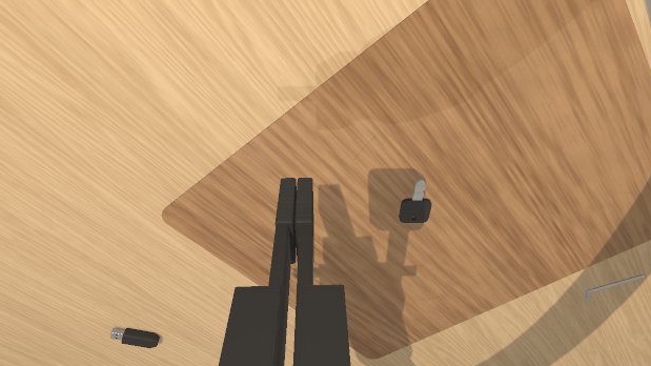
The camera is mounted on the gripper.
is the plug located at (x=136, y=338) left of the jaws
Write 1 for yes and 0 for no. 1
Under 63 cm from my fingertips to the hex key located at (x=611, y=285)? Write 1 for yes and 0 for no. 1
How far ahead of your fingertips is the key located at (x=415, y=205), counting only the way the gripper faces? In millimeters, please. 74 mm
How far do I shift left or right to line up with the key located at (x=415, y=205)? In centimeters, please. Right: 8.8 cm
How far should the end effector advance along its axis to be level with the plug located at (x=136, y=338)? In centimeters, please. 6.9 cm
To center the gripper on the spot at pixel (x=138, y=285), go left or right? Left
